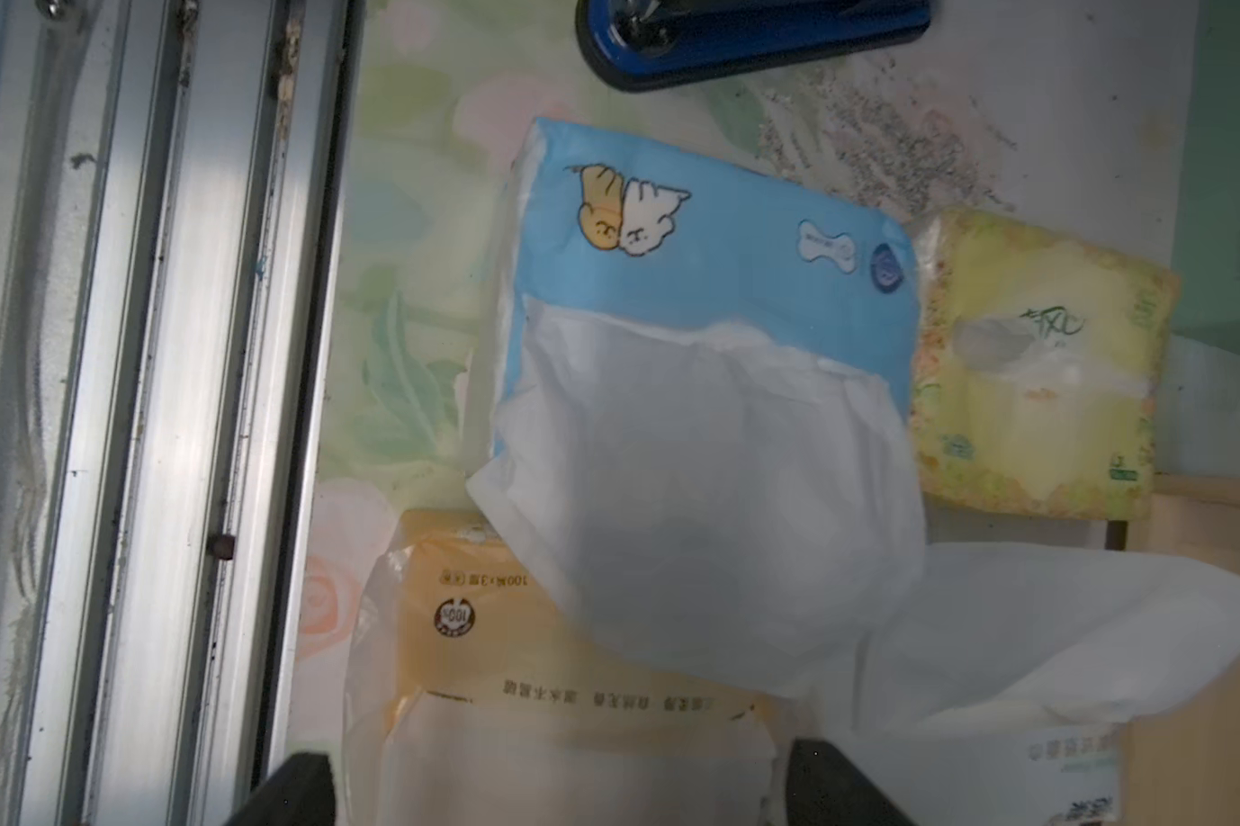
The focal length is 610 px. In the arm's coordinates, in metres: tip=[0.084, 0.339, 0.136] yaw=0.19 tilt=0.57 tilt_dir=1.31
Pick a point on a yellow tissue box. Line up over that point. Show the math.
Yellow tissue box: at (1043, 312)
Going straight down, the gripper lands at: (476, 629)
Error right in the picture: about 0.210 m
Error up in the picture: about 0.096 m
Picture right, in the arm's axes = (cos(yaw), sin(yaw)) = (cos(0.19), sin(0.19)) = (0.982, 0.189)
Picture up, in the arm's axes = (-sin(yaw), cos(yaw)) = (-0.189, 0.982)
Move = error right * picture right + error up * picture up = 0.210 * (0.982, 0.189) + 0.096 * (-0.189, 0.982) = (0.188, 0.134) m
New position = tip + move = (0.084, 0.339) + (0.188, 0.134) = (0.272, 0.473) m
Distance to move = sqrt(0.188^2 + 0.134^2) = 0.231 m
Lined up before the move (within 0.02 m)? 0.231 >= 0.02, so no
